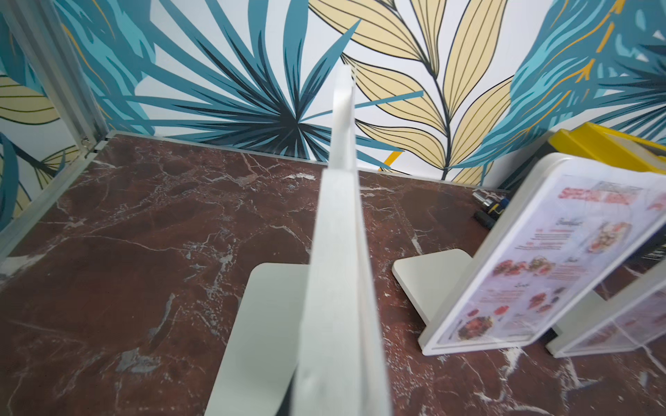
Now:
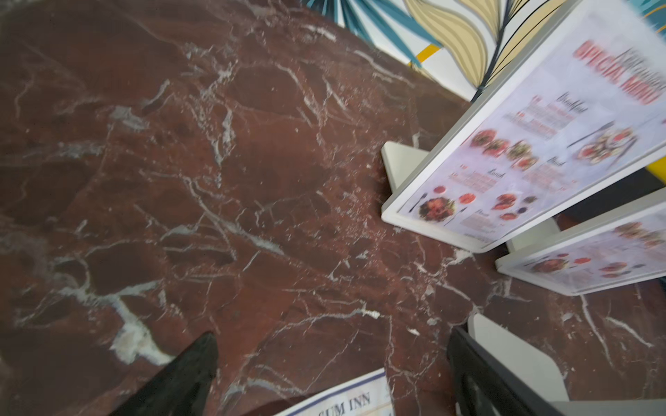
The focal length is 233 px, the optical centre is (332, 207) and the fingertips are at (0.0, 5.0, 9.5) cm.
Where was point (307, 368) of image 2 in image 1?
out of view
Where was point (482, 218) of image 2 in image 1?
[521, 318]
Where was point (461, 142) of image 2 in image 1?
[484, 276]
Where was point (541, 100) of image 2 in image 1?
[543, 229]
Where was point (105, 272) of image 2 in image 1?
out of view
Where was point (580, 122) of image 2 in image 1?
[581, 230]
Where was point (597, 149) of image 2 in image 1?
[602, 241]
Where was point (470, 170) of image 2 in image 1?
[498, 291]
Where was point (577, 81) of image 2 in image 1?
[567, 210]
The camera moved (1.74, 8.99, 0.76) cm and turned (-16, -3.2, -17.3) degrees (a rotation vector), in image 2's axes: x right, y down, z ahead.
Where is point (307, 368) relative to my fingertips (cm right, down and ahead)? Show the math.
Same point in image 1: out of view, so can't triangulate
Depth by eye ≈ 20.4 cm
Right of the camera ≈ -2.2 cm
Down from the camera ≈ 13.2 cm
From the fingertips = (right, down, depth) − fingertips = (-2.2, 13.2, 20.4) − (0.0, 5.0, 9.5) = (-2.2, 8.2, 10.9) cm
Between the fingers? no
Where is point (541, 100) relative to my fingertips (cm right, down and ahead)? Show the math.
Same point in image 1: (543, 229)
Lens distortion: small
With the camera's turn undone = (543, 229) rotated by (16, 3.2, 17.3) degrees = (555, 230)
Parallax in y = 230 − 100 = 130 px
Pixels from centre = 230 − 207 = 23 px
Depth = (focal length × move down − pixels from centre × move ahead) ÷ parallax = (233 × 8.99 − 23 × 0.76) ÷ 130 = (2094.67 − 17.48) ÷ 130 = 2077.19 ÷ 130 = 16.0 cm
Right of the camera ≈ 14.4 cm
Down from the camera ≈ -6.9 cm
From the fingertips = (right, down, depth) − fingertips = (14.4, -6.9, 16.0) − (0.0, 5.0, 9.5) = (14.4, -11.9, 6.5) cm
Between the fingers? no
